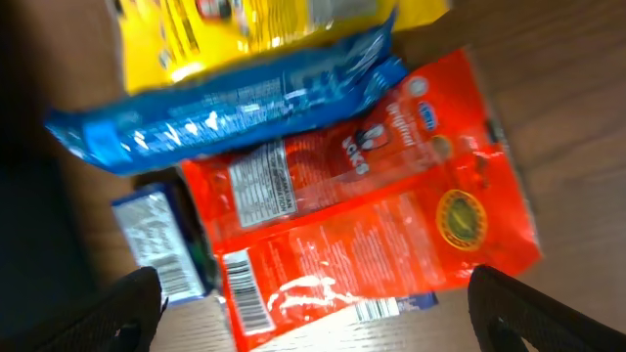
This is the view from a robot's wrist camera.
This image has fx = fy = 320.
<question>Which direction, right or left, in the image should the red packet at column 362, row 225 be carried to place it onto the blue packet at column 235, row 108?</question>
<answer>Left.</answer>
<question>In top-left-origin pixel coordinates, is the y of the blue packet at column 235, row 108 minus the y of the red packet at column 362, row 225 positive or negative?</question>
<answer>Negative.</answer>
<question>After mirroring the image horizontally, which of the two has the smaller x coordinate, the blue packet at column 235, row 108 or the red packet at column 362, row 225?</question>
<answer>The red packet.</answer>
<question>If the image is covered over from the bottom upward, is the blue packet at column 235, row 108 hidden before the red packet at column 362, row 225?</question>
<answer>No.</answer>
